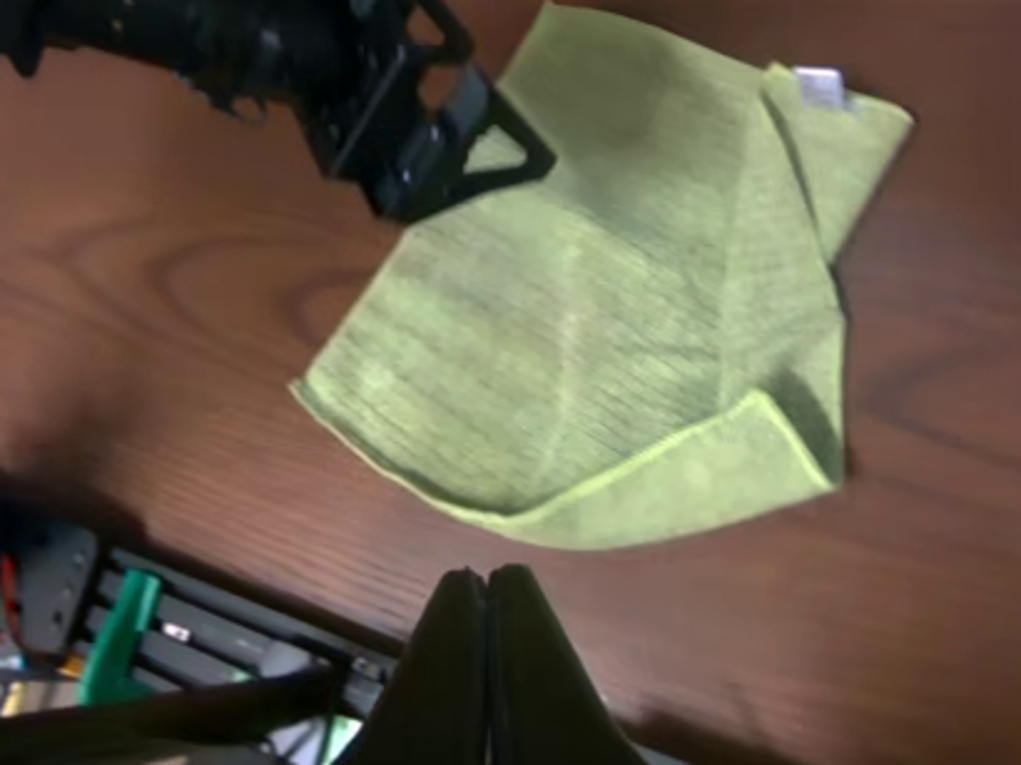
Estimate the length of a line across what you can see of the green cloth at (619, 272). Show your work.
Actual size ~ 28.5 cm
Edges: (533, 542), (692, 46)
Size in pixels = sqrt((692 - 533)**2 + (542 - 46)**2) = 521 px
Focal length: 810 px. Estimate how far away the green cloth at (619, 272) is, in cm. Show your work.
Depth = focal length * actual size / size in pixels = 810 * 28.5 / 521 = 44.3 cm
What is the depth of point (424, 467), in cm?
43.5
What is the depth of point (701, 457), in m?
0.36
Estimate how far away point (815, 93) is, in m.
0.42
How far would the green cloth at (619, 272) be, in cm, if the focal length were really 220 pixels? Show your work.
Depth = focal length * actual size / size in pixels = 220 * 28.5 / 521 = 12.0 cm
